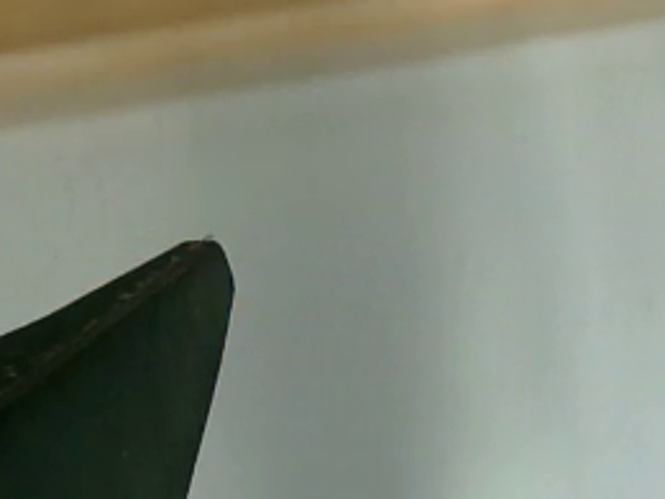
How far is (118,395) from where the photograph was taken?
0.120 meters

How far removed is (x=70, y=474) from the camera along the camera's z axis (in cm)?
10.9

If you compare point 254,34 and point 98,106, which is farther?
point 98,106

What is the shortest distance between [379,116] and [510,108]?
5.9 centimetres

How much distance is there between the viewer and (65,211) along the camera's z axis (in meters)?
0.457

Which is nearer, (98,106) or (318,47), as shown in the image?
(318,47)

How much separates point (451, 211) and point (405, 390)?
7.9 centimetres

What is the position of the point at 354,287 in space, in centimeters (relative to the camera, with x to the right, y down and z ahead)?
(1.0, 1.6, 44.0)

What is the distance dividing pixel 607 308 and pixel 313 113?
15.6 cm

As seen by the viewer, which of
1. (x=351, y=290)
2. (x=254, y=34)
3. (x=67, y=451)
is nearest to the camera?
(x=67, y=451)

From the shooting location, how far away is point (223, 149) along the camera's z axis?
45.4 cm

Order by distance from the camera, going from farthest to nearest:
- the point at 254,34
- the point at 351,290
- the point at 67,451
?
the point at 351,290, the point at 254,34, the point at 67,451

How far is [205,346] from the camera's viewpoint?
14.9 centimetres

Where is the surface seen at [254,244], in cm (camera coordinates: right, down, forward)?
(-3.2, -0.3, 44.7)

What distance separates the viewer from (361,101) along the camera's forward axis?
45.1 centimetres

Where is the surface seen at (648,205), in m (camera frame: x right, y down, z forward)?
(0.140, -0.019, 0.432)

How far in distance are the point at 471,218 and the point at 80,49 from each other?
0.176 meters

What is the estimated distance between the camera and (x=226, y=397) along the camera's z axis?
44.0 centimetres

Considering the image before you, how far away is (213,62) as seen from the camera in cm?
41.9

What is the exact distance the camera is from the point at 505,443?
0.426 meters

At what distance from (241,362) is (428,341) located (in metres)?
0.079
